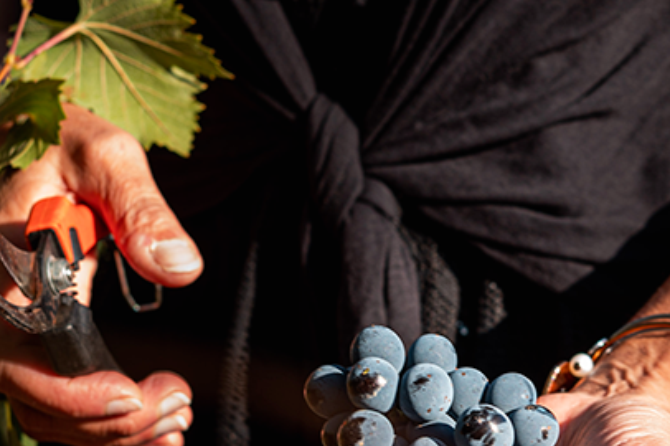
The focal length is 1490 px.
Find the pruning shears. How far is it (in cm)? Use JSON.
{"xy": [58, 284], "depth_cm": 52.3}
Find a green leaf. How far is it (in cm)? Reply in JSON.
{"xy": [127, 55], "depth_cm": 58.0}
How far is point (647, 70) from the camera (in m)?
0.577
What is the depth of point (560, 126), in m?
0.571
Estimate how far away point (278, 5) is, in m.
0.584
